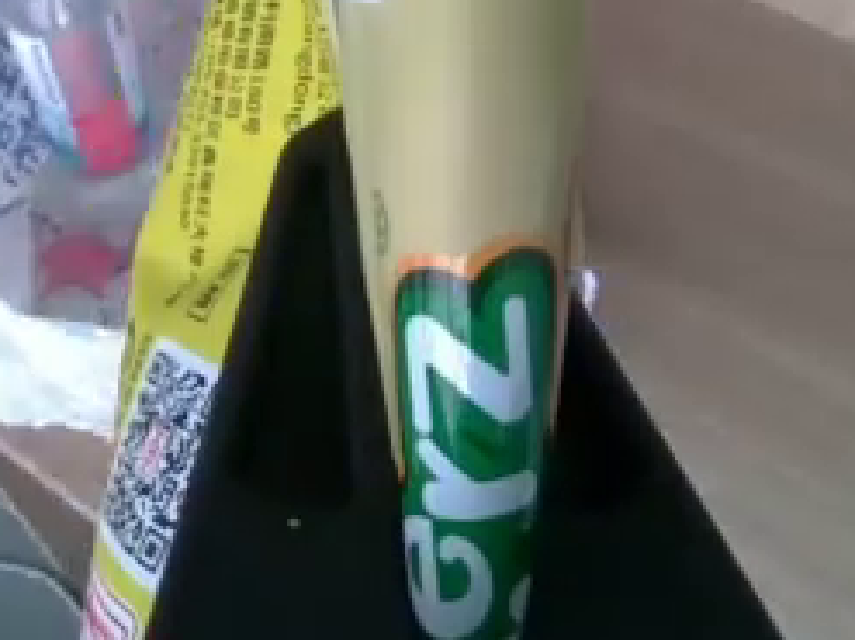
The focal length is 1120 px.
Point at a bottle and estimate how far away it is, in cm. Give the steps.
Location: (74, 53)
Endpoints: (14, 49), (124, 18)
Apparent span = sqrt((124 - 14)^2 + (49 - 18)^2) = 114 px
True span ≈ 5.5 cm
Depth = focal length * true span / apparent span = 1120 * 5.5 / 114 = 54.0 cm
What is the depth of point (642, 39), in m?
0.680
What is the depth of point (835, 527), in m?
0.506
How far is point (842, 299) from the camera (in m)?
0.572
